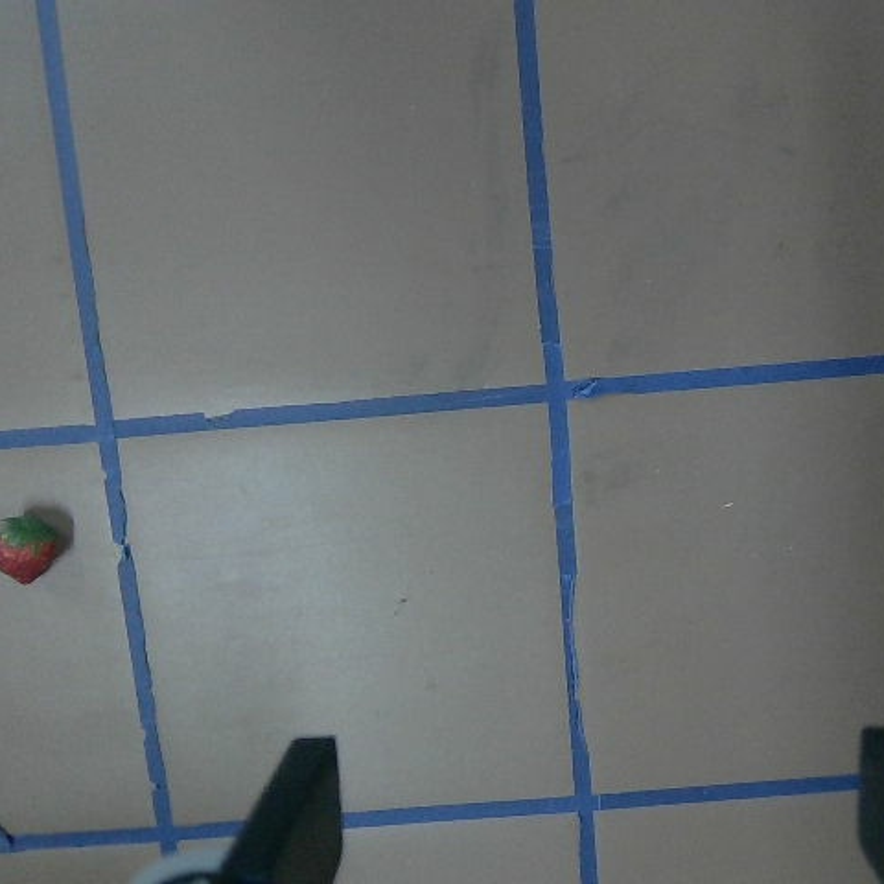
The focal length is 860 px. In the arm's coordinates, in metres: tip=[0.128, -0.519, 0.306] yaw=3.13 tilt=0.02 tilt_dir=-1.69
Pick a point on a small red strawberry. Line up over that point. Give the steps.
Small red strawberry: pixel (24, 547)
Going straight down, the gripper lands at: (556, 505)
Error right in the picture: about -0.277 m
Error up in the picture: about -0.012 m
Picture right, in the arm's axes = (cos(yaw), sin(yaw)) = (cos(3.13), sin(3.13)) = (-1.000, 0.012)
Picture up, in the arm's axes = (-sin(yaw), cos(yaw)) = (-0.012, -1.000)
Move = error right * picture right + error up * picture up = -0.277 * (-1.000, 0.012) + (-0.012) * (-0.012, -1.000) = (0.277, 0.009) m
Target = tip + move = (0.128, -0.519) + (0.277, 0.009) = (0.405, -0.510) m
Length of the move = sqrt(0.277^2 + 0.009^2) = 0.277 m
Lined up before the move (within 0.02 m)? 0.277 >= 0.02, so no
